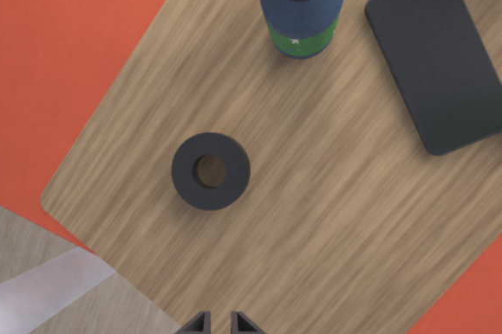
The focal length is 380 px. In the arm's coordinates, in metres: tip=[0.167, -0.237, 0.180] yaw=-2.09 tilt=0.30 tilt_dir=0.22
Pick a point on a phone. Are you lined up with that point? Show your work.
Phone: at (438, 61)
Where the gripper would land: (272, 211)
Gap right in the image ≈ 0.133 m
Gap up in the image ≈ 0.132 m
Image right, in the arm's axes = (cos(yaw), sin(yaw)) = (cos(-2.09), sin(-2.09)) = (-0.496, -0.868)
Image up, in the arm's axes = (-sin(yaw), cos(yaw)) = (0.868, -0.496)
Move = gap right · image right + gap up · image up = 0.133 · (-0.496, -0.868) + 0.132 · (0.868, -0.496) = (0.049, -0.181) m
Target = tip + move = (0.167, -0.237) + (0.049, -0.181) = (0.216, -0.418) m
Length of the move = √(0.049² + (-0.181)²) = 0.188 m
Lined up (within 0.02 m)? 0.188 ≥ 0.02, so no
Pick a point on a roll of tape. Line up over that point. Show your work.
Roll of tape: at (193, 183)
Where the gripper would land: (272, 211)
Gap right in the image ≈ -0.070 m
Gap up in the image ≈ 0.027 m
Image right, in the arm's axes = (cos(yaw), sin(yaw)) = (cos(-2.09), sin(-2.09)) = (-0.496, -0.868)
Image up, in the arm's axes = (-sin(yaw), cos(yaw)) = (0.868, -0.496)
Move = gap right · image right + gap up · image up = -0.070 · (-0.496, -0.868) + 0.027 · (0.868, -0.496) = (0.058, 0.047) m
Target = tip + move = (0.167, -0.237) + (0.058, 0.047) = (0.225, -0.190) m
Length of the move = √(0.058² + 0.047²) = 0.075 m
Lined up already (within 0.02 m)? 0.075 ≥ 0.02, so no
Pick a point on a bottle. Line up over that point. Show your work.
Bottle: at (302, 5)
Where the gripper would land: (272, 211)
Gap right in the image ≈ 0.024 m
Gap up in the image ≈ 0.152 m
Image right, in the arm's axes = (cos(yaw), sin(yaw)) = (cos(-2.09), sin(-2.09)) = (-0.496, -0.868)
Image up, in the arm's axes = (-sin(yaw), cos(yaw)) = (0.868, -0.496)
Move = gap right · image right + gap up · image up = 0.024 · (-0.496, -0.868) + 0.152 · (0.868, -0.496) = (0.120, -0.096) m
Target = tip + move = (0.167, -0.237) + (0.120, -0.096) = (0.287, -0.333) m
Length of the move = √(0.120² + (-0.096)²) = 0.154 m
Lined up already (within 0.02 m)? 0.154 ≥ 0.02, so no
